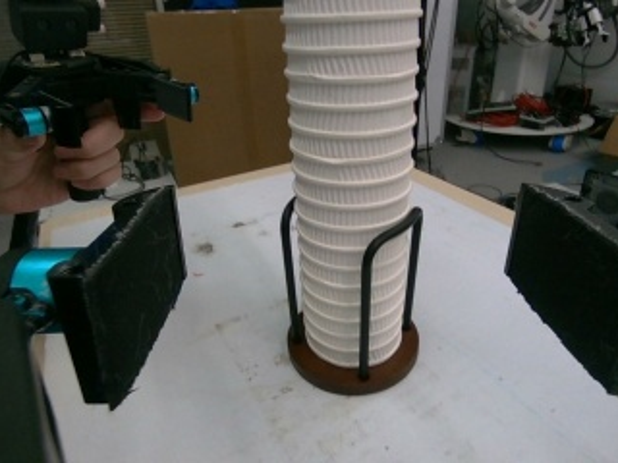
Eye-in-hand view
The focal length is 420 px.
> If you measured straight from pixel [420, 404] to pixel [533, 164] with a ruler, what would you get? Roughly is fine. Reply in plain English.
The 3D distance between pixel [420, 404] and pixel [533, 164] comes to 255 cm.
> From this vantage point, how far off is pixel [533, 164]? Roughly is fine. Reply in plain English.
Pixel [533, 164] appears at a camera distance of 246 cm.
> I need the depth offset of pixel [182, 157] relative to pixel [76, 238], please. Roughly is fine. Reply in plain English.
From the camera, pixel [182, 157] is more distant than pixel [76, 238] by 140 cm.
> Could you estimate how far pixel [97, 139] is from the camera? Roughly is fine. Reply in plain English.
Pixel [97, 139] sits 32 cm from the camera.
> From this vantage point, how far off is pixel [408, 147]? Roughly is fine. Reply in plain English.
Pixel [408, 147] appears at a camera distance of 25 cm.
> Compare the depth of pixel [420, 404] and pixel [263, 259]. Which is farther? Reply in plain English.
Comparing how far pixel [420, 404] and pixel [263, 259] are from the camera, the farther is pixel [263, 259].
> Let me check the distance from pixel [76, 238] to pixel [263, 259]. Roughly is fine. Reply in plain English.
distance from pixel [76, 238] to pixel [263, 259] is roughly 26 cm
